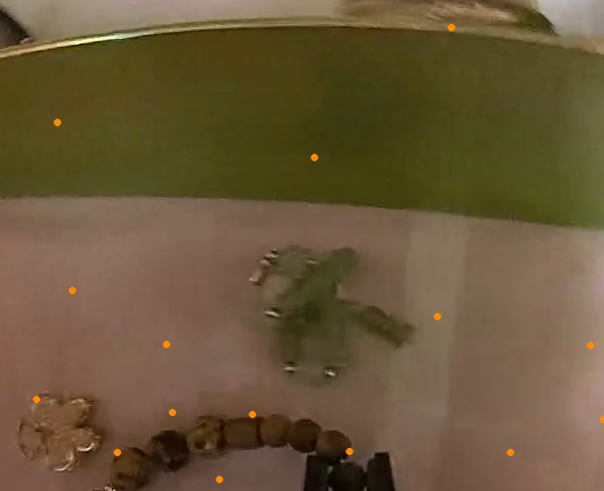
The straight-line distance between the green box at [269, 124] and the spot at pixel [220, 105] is 1.2 centimeters.
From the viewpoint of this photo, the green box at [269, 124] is 12.8 centimeters away.
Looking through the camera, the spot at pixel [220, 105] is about 12.2 centimeters away.
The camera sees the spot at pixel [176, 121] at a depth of 13.1 centimeters.
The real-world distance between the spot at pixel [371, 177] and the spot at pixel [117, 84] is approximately 6.6 centimeters.
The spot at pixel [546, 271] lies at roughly 14.4 centimeters from the camera.
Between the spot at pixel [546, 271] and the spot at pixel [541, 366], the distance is 2.6 centimeters.
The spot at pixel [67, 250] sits 17.0 centimeters from the camera.
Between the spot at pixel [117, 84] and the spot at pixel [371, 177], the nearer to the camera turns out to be the spot at pixel [117, 84].
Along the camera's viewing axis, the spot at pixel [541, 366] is 13.4 centimeters out.
